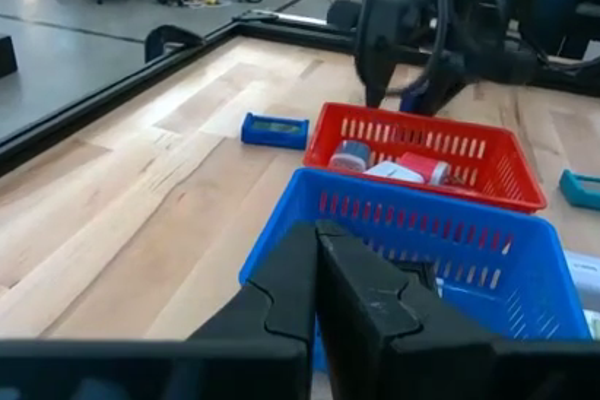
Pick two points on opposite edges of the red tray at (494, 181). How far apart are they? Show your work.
Physical size ≈ 15.6 cm
Edge pixels: (316, 128), (532, 174)
Size in the image = sqrt((532 - 316)^2 + (174 - 128)^2) = 221 px
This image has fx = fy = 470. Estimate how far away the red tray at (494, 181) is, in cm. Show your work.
Distance = focal length * physical size / size in the image = 470 * 15.6 / 221 = 33.2 cm
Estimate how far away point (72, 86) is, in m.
2.67
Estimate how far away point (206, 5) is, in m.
4.36
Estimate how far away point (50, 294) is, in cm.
27.4
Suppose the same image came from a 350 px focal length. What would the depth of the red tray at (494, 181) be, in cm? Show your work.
Distance = focal length * physical size / size in the image = 350 * 15.6 / 221 = 24.7 cm
